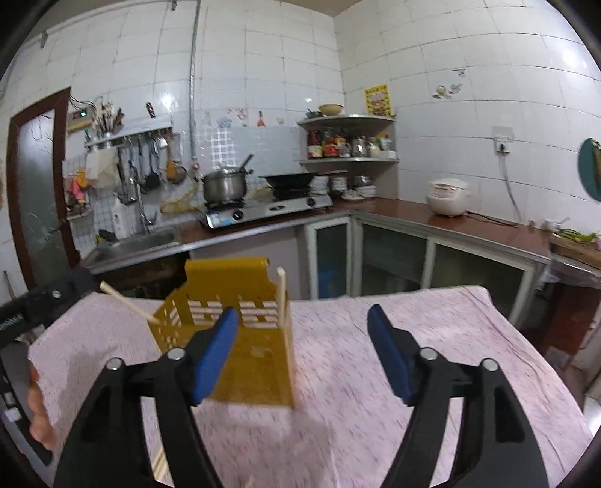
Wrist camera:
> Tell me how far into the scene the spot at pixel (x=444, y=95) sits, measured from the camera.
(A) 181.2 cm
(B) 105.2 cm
B
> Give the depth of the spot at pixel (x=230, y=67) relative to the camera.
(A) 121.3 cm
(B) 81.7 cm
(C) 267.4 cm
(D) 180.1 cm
A
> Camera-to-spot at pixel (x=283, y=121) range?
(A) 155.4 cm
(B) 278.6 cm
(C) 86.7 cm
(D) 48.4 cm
A
